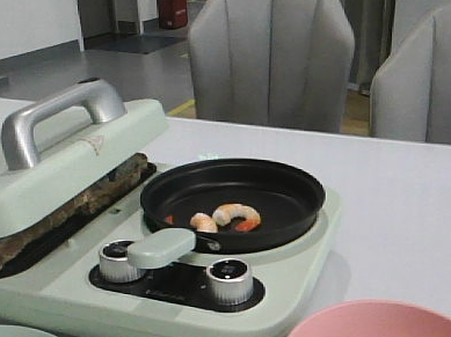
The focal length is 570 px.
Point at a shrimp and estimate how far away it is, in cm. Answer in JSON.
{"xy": [231, 211], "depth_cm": 50.6}
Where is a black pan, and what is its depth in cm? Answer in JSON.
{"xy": [288, 197], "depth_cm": 54.7}
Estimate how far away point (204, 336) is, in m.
0.37
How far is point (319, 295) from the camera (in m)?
0.50
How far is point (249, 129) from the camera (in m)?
0.91
